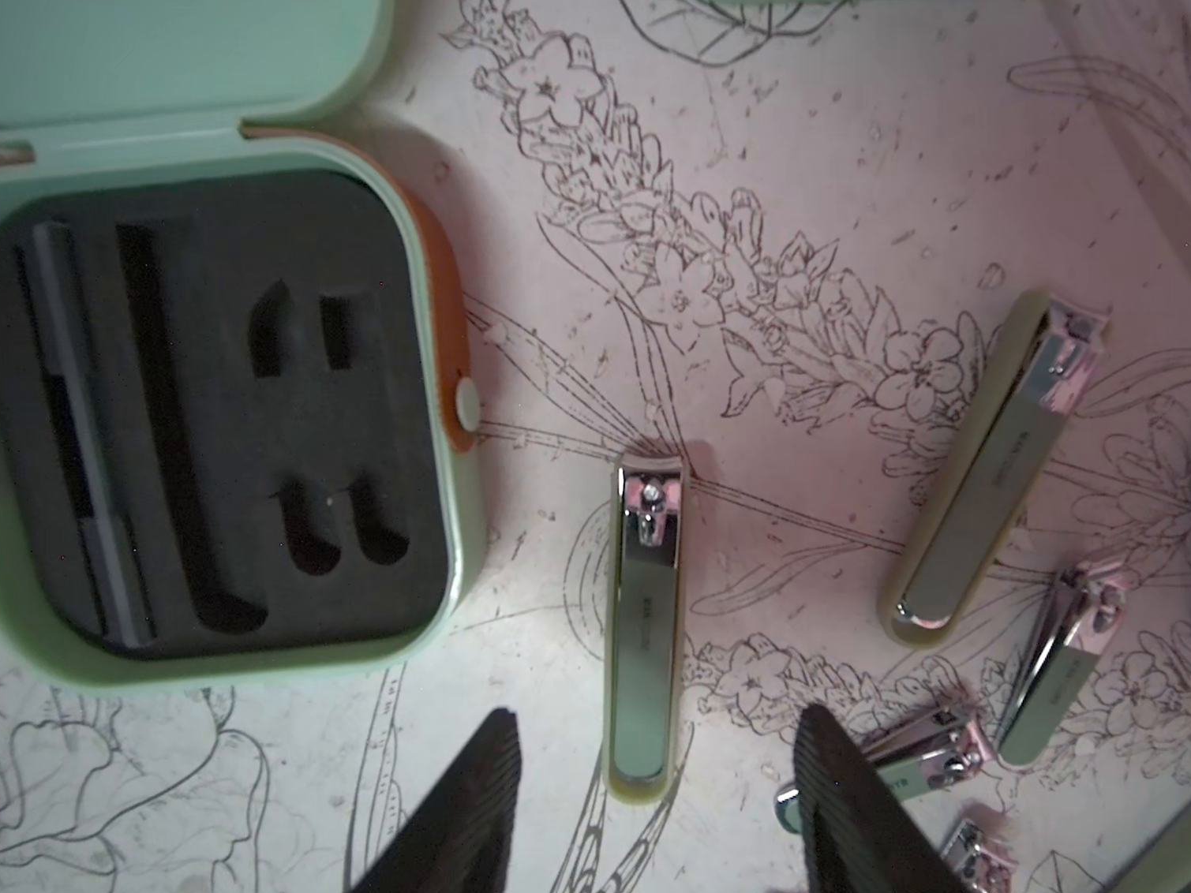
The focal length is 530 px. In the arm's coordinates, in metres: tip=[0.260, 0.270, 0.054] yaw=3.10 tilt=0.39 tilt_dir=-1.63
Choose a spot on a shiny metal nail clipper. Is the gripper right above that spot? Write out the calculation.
Shiny metal nail clipper: pixel (641, 662)
Where the gripper would land: (660, 645)
Gap right in the image ≈ -0.005 m
Gap up in the image ≈ -0.004 m
Image right, in the arm's axes = (cos(yaw), sin(yaw)) = (cos(3.10), sin(3.10)) = (-0.999, 0.042)
Image up, in the arm's axes = (-sin(yaw), cos(yaw)) = (-0.042, -0.999)
Move = gap right × image right + gap up × image up = -0.005 × (-0.999, 0.042) + (-0.004) × (-0.042, -0.999) = (0.005, 0.004) m
Goal = tip + move = (0.260, 0.270) + (0.005, 0.004) = (0.265, 0.274) m
Length of the move = √(0.005² + 0.004²) = 0.006 m
Lined up (within 0.02 m)? 0.006 < 0.02, so yes
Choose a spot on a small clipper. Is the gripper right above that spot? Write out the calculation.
Small clipper: pixel (1046, 356)
Where the gripper would land: (660, 645)
Gap right in the image ≈ 0.084 m
Gap up in the image ≈ 0.066 m
Image right, in the arm's axes = (cos(yaw), sin(yaw)) = (cos(3.10), sin(3.10)) = (-0.999, 0.042)
Image up, in the arm's axes = (-sin(yaw), cos(yaw)) = (-0.042, -0.999)
Move = gap right × image right + gap up × image up = 0.084 × (-0.999, 0.042) + 0.066 × (-0.042, -0.999) = (-0.087, -0.062) m
Goal = tip + move = (0.260, 0.270) + (-0.087, -0.062) = (0.173, 0.208) m
Length of the move = √((-0.087)² + (-0.062)²) = 0.107 m
Lined up (within 0.02 m)? 0.107 ≥ 0.02, so no
